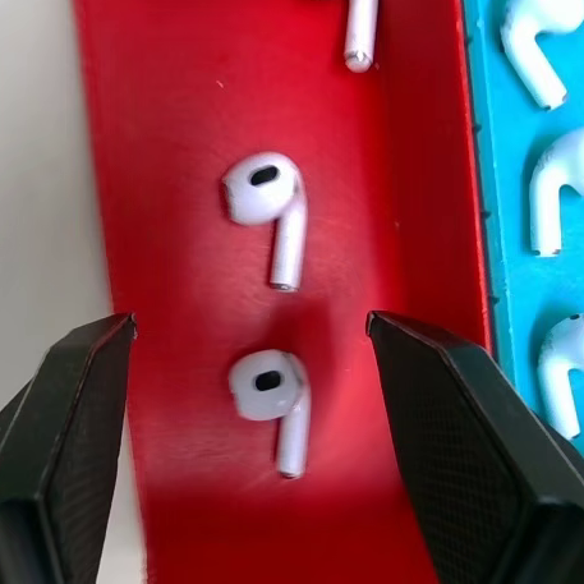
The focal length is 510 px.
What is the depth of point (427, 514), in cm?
7.5
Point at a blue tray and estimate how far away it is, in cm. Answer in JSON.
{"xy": [537, 290], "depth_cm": 12.8}
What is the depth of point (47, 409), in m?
0.06
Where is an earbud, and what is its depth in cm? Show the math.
Pixel: (267, 380)
Edges: (239, 414), (309, 414)
Size in the image = 309 - 239 = 70 px
Real size ~ 1.8 cm
Distance = focal length * real size / size in the image = 510 * 1.8 / 70 = 13.1 cm
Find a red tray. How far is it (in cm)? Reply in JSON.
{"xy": [212, 69], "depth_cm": 12.6}
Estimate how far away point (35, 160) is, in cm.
12.6
